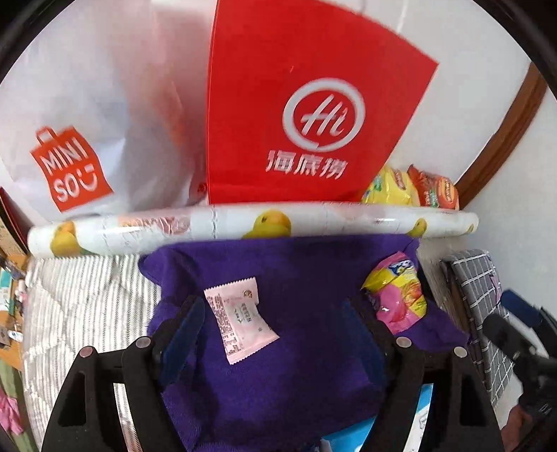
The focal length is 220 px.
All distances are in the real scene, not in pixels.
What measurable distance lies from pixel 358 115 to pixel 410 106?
0.232 feet

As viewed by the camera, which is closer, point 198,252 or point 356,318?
point 356,318

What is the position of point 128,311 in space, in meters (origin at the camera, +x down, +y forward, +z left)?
(0.090, 0.181, 0.162)

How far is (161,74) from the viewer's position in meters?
0.150

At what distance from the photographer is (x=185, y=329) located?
0.081 meters

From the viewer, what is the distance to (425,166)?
1.413ft

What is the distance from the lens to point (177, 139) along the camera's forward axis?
0.671 ft

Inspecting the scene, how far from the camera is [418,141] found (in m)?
0.367

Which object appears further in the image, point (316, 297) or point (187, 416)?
point (316, 297)

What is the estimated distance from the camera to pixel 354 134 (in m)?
0.212

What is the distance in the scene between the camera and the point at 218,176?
0.781 ft

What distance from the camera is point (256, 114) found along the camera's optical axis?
0.183m

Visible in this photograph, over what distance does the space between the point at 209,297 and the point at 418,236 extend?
0.323m

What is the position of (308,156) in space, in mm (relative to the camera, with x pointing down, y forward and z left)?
(-78, 232, -34)

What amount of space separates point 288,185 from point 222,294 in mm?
148

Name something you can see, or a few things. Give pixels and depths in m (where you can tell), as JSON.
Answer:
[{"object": "pale pink snack packet", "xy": [240, 322], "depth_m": 0.187}, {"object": "white Miniso bag", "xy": [75, 111]}, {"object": "red paper bag", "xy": [298, 101], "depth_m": 0.175}, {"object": "printed roll", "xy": [241, 225], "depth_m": 0.218}, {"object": "purple cloth", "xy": [298, 299], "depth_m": 0.231}]

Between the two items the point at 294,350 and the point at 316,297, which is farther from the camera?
the point at 316,297

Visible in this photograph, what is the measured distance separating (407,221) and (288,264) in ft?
0.635
